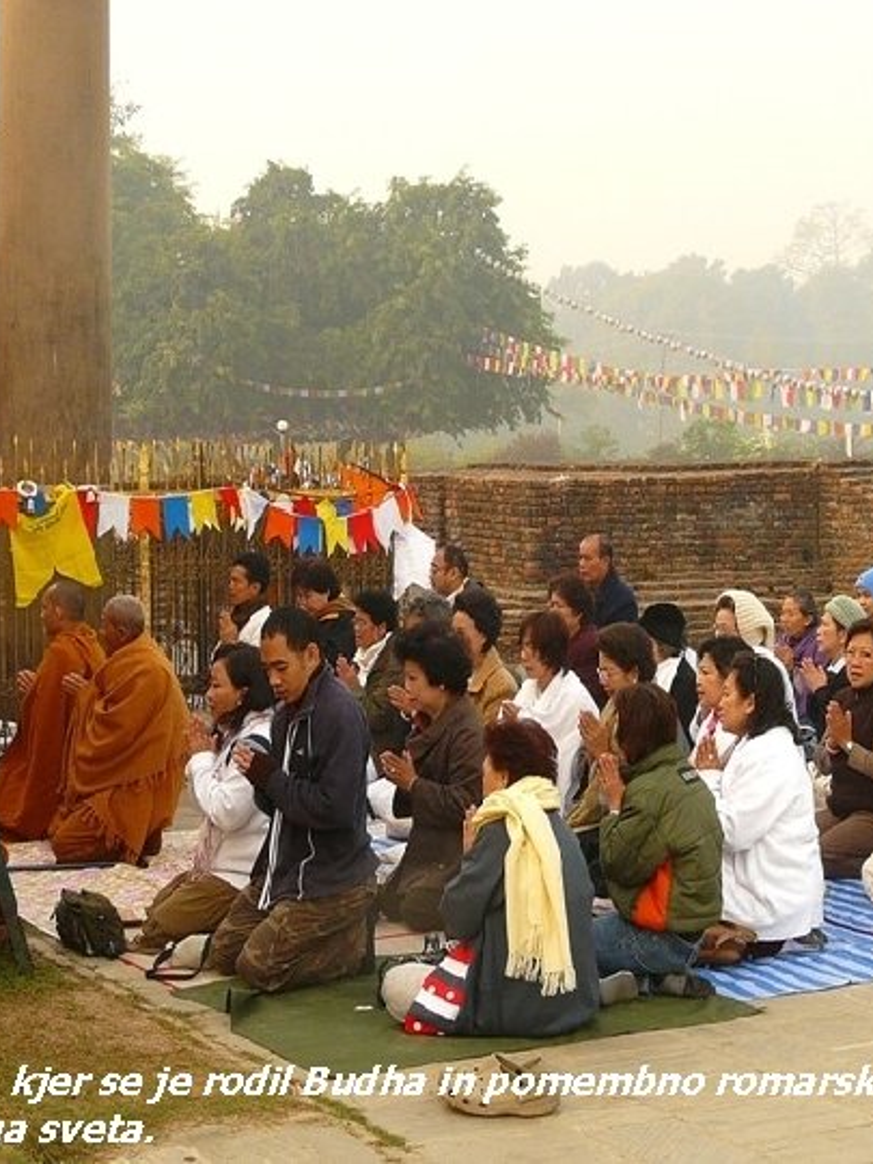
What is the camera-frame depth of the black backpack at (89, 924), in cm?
718.8
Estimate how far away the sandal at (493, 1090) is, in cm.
547.7
